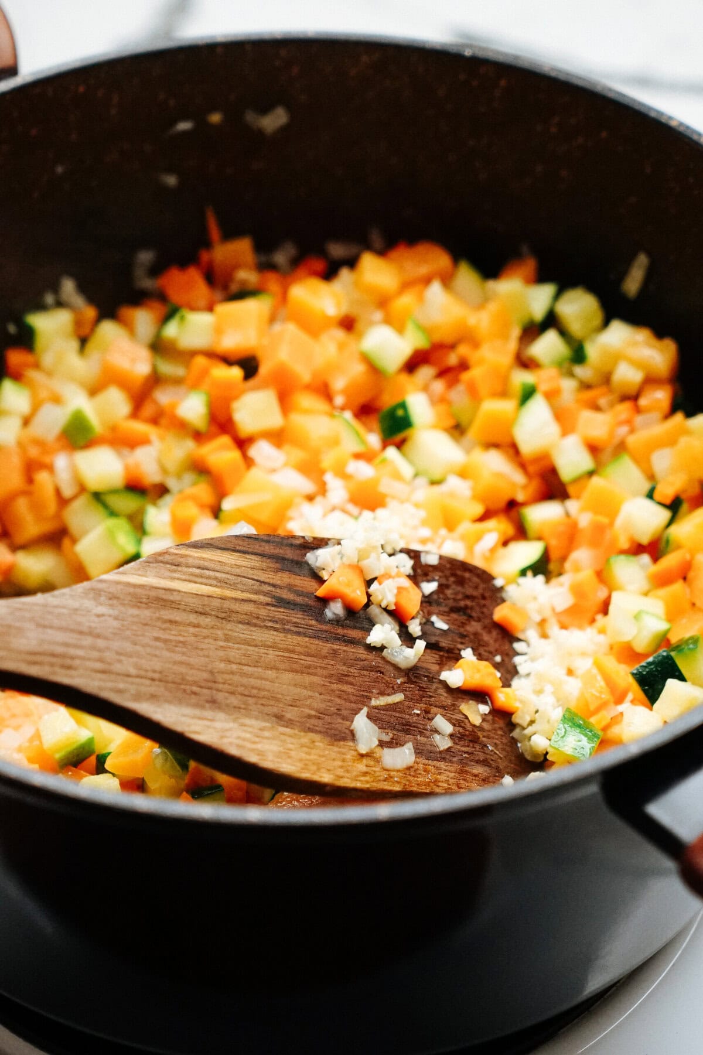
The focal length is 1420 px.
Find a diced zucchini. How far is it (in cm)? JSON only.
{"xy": [108, 546], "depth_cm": 35.4}
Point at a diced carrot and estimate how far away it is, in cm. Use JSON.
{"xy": [287, 359], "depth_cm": 36.6}
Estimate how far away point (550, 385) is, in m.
0.369
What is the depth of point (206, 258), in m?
0.387
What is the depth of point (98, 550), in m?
0.354
